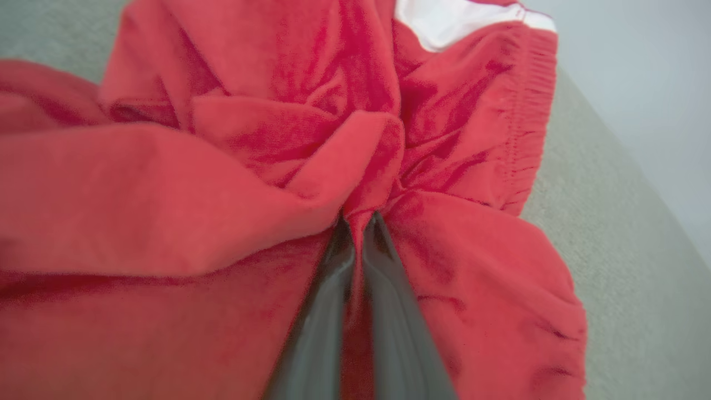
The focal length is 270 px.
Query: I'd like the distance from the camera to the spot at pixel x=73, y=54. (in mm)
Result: 84 millimeters
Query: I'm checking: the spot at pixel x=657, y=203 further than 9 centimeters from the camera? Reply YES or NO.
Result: YES
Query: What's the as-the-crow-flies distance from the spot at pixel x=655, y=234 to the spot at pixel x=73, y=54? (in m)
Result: 0.372 meters
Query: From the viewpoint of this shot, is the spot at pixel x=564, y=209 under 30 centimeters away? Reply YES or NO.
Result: YES
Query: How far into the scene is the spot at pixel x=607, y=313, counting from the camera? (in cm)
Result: 15.6 centimeters
